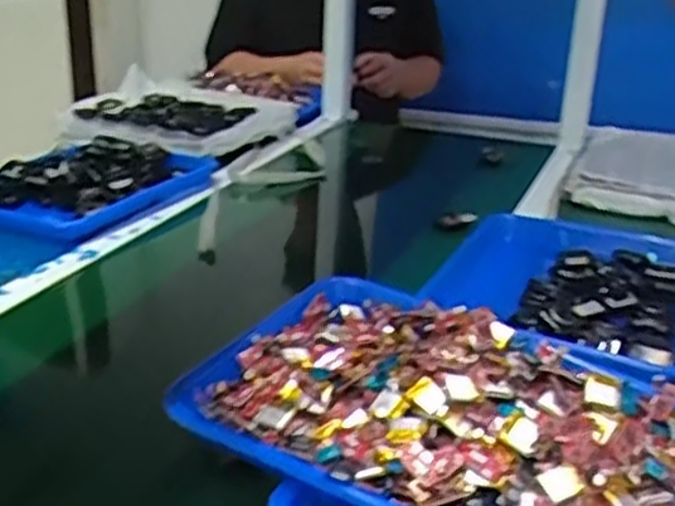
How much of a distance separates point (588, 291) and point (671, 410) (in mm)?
305

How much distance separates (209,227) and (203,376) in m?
0.556

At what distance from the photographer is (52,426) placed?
2.440m

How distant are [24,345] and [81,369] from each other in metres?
0.179

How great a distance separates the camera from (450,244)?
114.5 cm

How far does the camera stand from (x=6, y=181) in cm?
114.8

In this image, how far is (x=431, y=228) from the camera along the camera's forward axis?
3.809 ft

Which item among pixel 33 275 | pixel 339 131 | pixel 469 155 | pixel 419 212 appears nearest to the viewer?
pixel 33 275

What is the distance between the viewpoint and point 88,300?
2510mm

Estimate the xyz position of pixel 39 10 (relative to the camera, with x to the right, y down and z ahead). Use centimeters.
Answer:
(-73.2, -59.6, 213.6)

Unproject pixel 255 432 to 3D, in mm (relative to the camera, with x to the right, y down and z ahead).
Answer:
(-48, 104, 511)

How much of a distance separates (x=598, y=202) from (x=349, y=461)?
2.712 ft

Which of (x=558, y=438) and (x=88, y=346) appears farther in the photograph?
(x=88, y=346)

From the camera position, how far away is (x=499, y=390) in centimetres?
54.4

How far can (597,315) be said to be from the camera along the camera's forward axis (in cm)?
85.4

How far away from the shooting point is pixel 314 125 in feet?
5.489

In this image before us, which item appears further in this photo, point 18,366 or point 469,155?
point 18,366

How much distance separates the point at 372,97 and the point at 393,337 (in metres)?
1.199

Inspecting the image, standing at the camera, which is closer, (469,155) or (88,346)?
(469,155)

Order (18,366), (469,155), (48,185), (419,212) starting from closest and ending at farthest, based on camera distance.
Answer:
(48,185), (469,155), (419,212), (18,366)

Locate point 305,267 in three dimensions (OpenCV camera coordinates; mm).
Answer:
(-65, 29, 1791)

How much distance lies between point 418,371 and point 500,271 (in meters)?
0.590

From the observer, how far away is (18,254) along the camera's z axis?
3.254 ft
